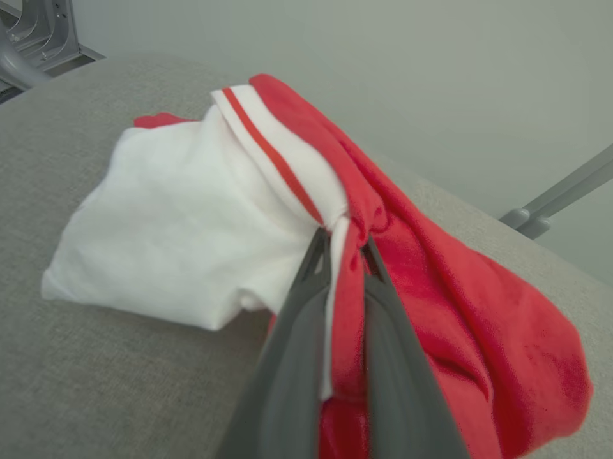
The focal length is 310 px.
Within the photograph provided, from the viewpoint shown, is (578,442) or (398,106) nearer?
(578,442)

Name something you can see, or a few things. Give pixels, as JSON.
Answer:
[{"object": "garment", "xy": [435, 305]}]

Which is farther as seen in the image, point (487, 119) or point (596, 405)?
point (487, 119)

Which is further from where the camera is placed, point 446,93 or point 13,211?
point 446,93

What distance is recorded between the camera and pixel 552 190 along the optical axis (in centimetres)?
52.9

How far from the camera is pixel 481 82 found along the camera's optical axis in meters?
0.412

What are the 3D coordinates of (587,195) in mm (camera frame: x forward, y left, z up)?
(513, -511, 62)

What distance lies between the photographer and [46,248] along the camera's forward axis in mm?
135

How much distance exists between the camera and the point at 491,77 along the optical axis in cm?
40.4

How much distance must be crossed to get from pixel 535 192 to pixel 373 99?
0.358 metres

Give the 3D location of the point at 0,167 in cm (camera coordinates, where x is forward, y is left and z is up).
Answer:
(14.0, 13.4, 2.7)

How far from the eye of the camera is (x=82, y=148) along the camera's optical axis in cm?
15.8

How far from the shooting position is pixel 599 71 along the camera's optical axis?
36.2 cm

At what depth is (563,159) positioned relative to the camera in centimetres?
47.7

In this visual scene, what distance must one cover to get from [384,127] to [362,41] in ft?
0.459

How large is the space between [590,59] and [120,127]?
529mm

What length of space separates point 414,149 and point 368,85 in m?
0.144

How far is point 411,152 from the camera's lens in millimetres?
534
